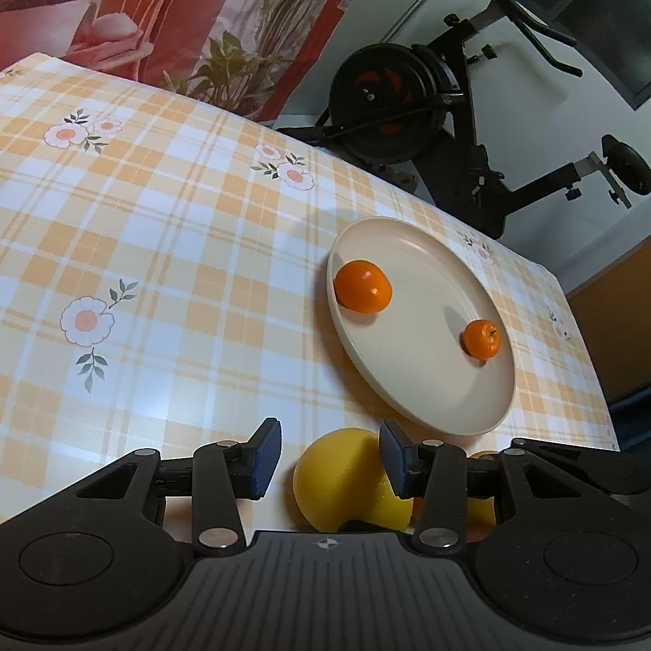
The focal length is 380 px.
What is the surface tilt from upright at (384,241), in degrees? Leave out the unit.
56
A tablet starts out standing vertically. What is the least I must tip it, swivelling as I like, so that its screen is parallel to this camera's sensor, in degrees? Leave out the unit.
47
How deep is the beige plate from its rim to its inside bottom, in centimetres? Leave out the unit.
2
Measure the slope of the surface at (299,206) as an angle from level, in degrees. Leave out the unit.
0
